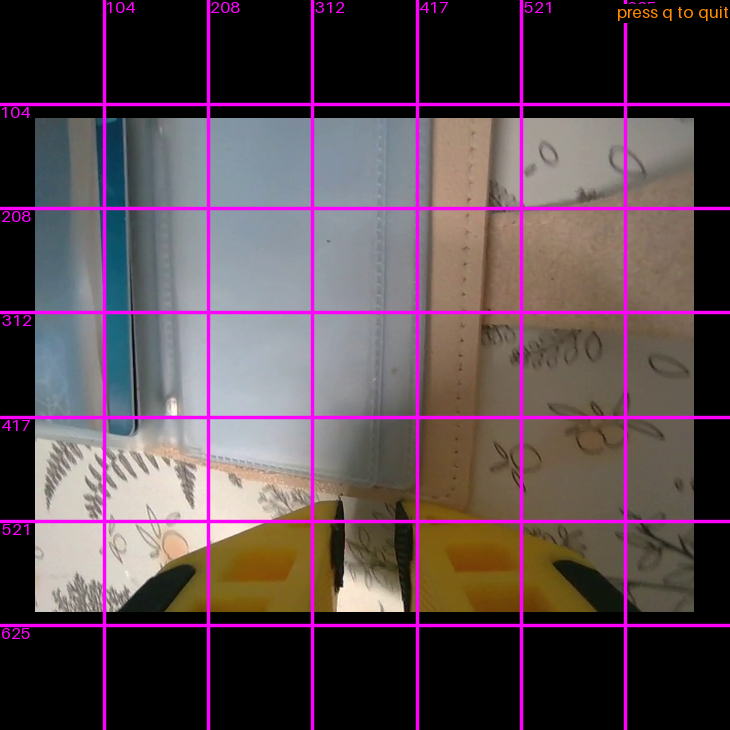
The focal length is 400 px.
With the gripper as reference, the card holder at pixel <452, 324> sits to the right.
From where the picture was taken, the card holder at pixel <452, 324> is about three inches away.
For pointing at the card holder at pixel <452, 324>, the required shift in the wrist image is up.
